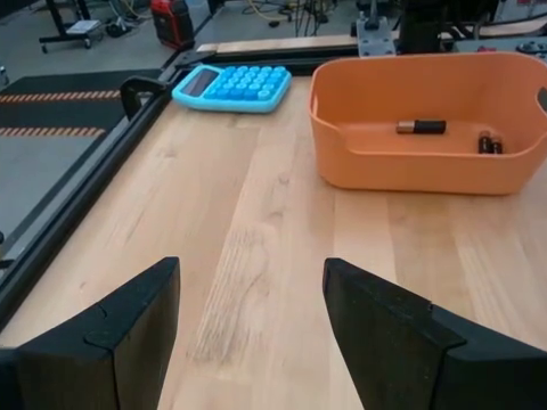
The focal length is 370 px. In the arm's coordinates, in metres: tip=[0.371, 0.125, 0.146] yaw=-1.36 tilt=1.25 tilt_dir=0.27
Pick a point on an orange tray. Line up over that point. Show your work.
Orange tray: pixel (427, 171)
Going straight down, the gripper lands: below the picture
Offset right in the picture: about 0.146 m
Offset up in the picture: about 0.194 m
Picture right, in the arm's axes = (cos(yaw), sin(yaw)) = (cos(-1.36), sin(-1.36)) = (0.209, -0.978)
Picture up, in the arm's axes = (-sin(yaw), cos(yaw)) = (0.978, 0.209)
Move = offset right * picture right + offset up * picture up = 0.146 * (0.209, -0.978) + 0.194 * (0.978, 0.209) = (0.220, -0.102) m
Target = tip + move = (0.371, 0.125) + (0.220, -0.102) = (0.591, 0.023) m
Distance to move = sqrt(0.220^2 + (-0.102)^2) = 0.242 m
Lined up to begin with (within 0.02 m)? 0.242 >= 0.02, so no
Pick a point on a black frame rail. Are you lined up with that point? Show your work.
Black frame rail: pixel (87, 181)
Going straight down, the gripper lands: below the picture
Offset right in the picture: about -0.188 m
Offset up in the picture: about 0.265 m
Picture right, in the arm's axes = (cos(yaw), sin(yaw)) = (cos(-1.36), sin(-1.36)) = (0.209, -0.978)
Picture up, in the arm's axes = (-sin(yaw), cos(yaw)) = (0.978, 0.209)
Move = offset right * picture right + offset up * picture up = -0.188 * (0.209, -0.978) + 0.265 * (0.978, 0.209) = (0.220, 0.239) m
Target = tip + move = (0.371, 0.125) + (0.220, 0.239) = (0.591, 0.364) m
Distance to move = sqrt(0.220^2 + 0.239^2) = 0.325 m
Lined up (within 0.02 m)? 0.325 >= 0.02, so no
